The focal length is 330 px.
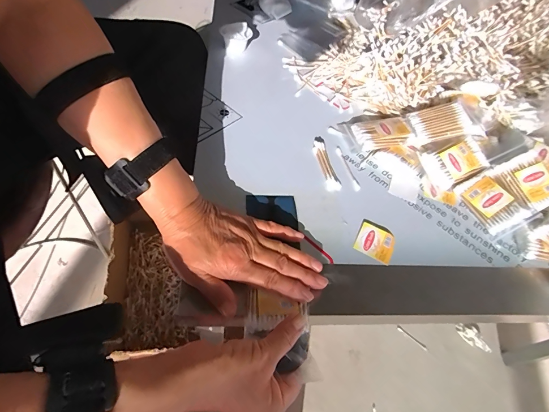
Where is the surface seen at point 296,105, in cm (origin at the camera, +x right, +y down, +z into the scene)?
(3.5, -15.7, 51.3)

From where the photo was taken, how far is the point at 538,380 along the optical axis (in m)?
0.780

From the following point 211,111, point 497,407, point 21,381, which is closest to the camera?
point 21,381

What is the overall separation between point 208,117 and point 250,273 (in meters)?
0.253

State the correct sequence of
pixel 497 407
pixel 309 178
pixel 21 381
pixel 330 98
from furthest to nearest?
pixel 497 407 → pixel 330 98 → pixel 309 178 → pixel 21 381

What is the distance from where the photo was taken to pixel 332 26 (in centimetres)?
66.2

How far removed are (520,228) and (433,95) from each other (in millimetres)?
240

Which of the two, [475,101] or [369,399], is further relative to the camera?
[369,399]

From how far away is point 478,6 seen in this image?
0.684 metres

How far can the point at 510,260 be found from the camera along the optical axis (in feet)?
1.313

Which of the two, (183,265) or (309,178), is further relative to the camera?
(309,178)

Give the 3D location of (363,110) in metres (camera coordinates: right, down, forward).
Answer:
(0.142, -0.151, 0.522)

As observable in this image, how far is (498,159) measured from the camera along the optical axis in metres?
0.435

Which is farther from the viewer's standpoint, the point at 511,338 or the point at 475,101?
the point at 511,338

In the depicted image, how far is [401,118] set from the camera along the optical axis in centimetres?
47.9

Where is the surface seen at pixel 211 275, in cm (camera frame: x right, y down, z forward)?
(-6.0, 6.6, 31.2)

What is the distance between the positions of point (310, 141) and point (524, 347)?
2.420 feet

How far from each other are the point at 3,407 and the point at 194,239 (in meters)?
0.171

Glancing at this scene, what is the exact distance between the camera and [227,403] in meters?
0.240

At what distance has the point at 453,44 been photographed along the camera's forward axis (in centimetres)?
55.9

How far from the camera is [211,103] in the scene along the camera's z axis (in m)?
0.485

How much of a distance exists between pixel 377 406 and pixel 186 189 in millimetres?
656

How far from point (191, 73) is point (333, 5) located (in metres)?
0.392
